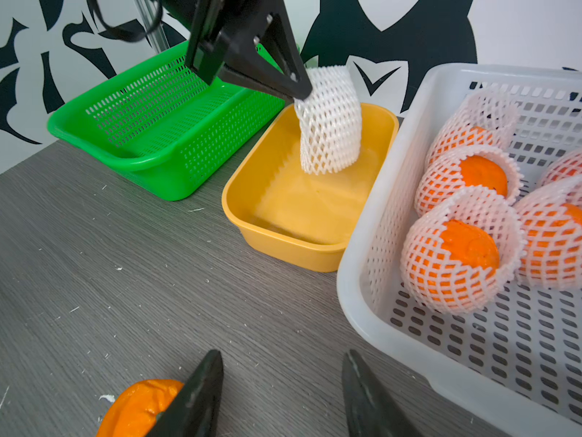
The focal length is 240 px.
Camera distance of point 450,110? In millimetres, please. approximately 318 mm
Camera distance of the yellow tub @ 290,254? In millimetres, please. approximately 242 mm
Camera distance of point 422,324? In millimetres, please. approximately 224 mm
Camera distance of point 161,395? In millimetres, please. approximately 167 mm
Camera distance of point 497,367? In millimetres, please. approximately 200 mm
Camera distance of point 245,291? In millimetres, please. approximately 265 mm
